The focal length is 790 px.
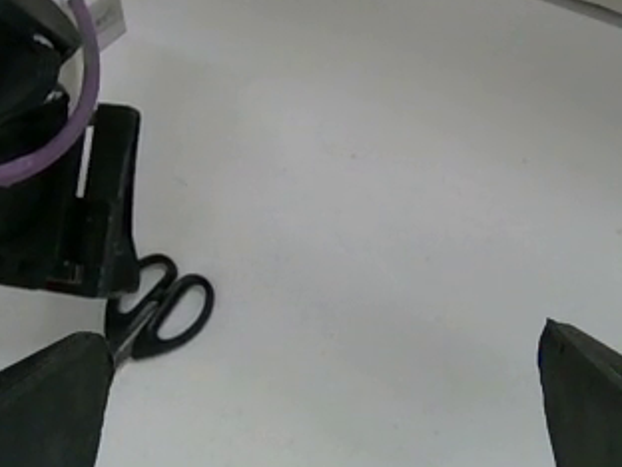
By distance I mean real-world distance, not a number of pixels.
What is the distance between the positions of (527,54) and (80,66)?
342 mm

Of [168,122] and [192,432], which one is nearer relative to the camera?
[192,432]

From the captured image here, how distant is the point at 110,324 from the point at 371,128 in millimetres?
212

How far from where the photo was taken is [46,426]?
12.1 centimetres

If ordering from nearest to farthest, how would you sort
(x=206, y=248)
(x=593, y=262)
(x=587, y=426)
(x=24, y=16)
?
(x=587, y=426) < (x=24, y=16) < (x=593, y=262) < (x=206, y=248)

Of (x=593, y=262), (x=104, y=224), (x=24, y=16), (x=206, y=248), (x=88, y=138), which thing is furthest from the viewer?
(x=206, y=248)

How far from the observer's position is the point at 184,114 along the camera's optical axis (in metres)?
0.563

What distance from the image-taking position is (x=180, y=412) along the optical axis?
436 mm

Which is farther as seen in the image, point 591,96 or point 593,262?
point 591,96

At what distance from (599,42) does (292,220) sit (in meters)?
0.256

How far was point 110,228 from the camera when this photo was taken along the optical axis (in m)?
0.396

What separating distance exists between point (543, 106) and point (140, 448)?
13.11 inches

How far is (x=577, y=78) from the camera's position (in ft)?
1.751

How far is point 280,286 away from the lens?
0.473 meters

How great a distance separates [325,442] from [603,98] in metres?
0.295

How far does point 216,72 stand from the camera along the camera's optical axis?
1.914 ft

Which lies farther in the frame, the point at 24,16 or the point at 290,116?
the point at 290,116

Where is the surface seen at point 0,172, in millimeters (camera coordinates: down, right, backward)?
(-23, -118, -305)

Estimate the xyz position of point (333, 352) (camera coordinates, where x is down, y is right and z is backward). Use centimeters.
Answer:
(6.7, 1.3, -44.4)

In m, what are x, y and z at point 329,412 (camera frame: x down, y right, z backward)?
(0.096, 0.010, -0.424)

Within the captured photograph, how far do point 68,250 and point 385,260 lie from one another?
7.23 inches

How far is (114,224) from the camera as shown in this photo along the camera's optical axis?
402mm

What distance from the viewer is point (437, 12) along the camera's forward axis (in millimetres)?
589
